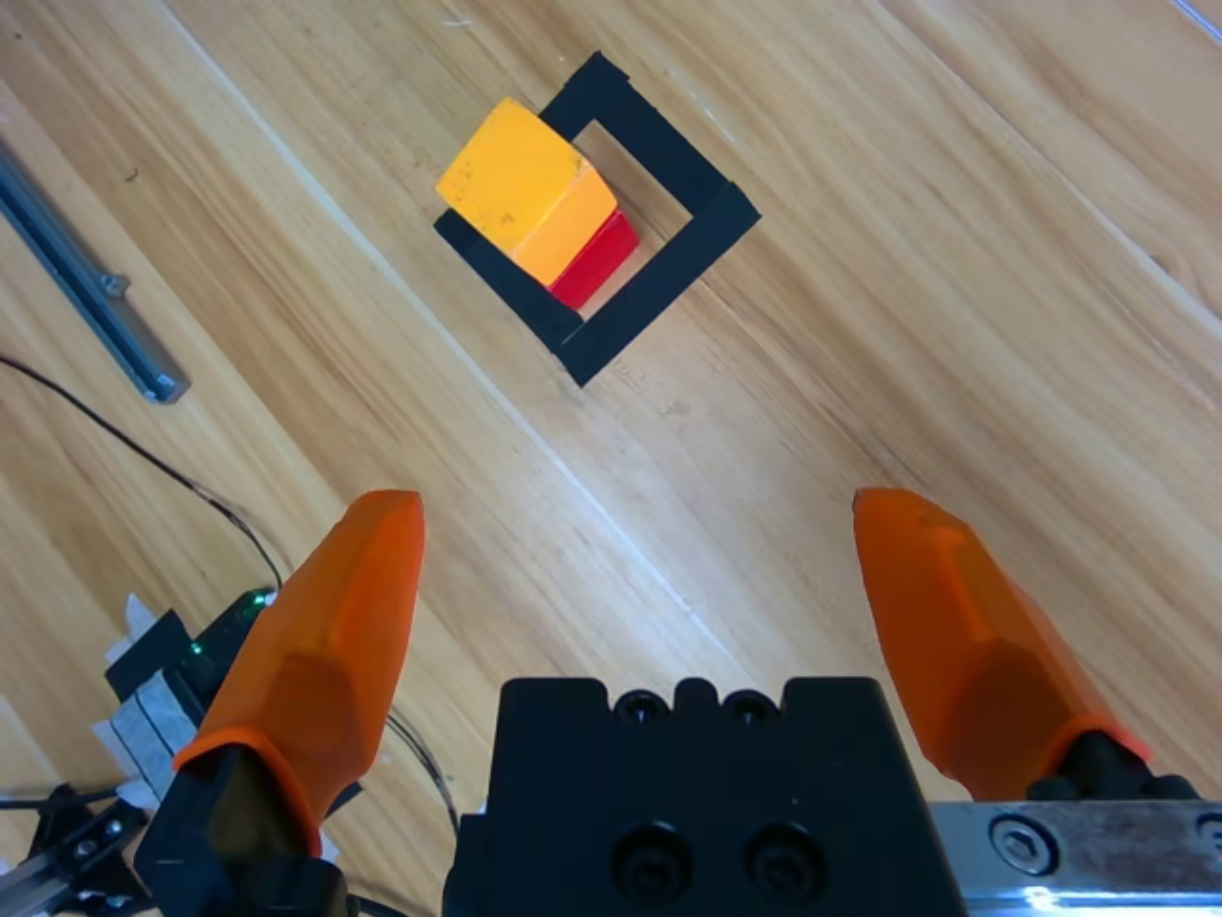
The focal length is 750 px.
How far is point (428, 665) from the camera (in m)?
0.341
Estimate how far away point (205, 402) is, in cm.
36.4
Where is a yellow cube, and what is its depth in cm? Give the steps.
Position in the image: (520, 182)
Edge pixels: (470, 142), (587, 241)
Span in the image = sqrt((587 - 470)^2 + (241 - 142)^2) = 153 px
True span ≈ 5.1 cm
Depth = focal length * true span / span in the image = 750 * 5.1 / 153 = 25.0 cm
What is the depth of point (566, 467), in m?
0.324
